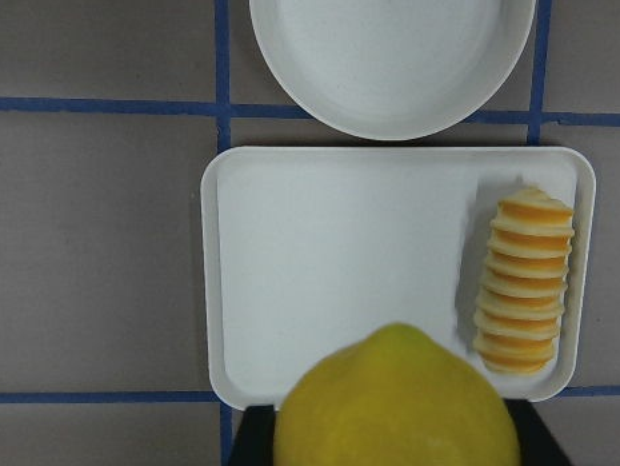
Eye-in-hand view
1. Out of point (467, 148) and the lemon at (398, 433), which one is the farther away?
point (467, 148)
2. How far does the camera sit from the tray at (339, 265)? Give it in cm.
49.5 cm
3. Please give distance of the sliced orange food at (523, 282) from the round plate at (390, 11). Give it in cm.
22.2 cm
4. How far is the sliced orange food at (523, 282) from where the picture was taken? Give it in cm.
45.9 cm
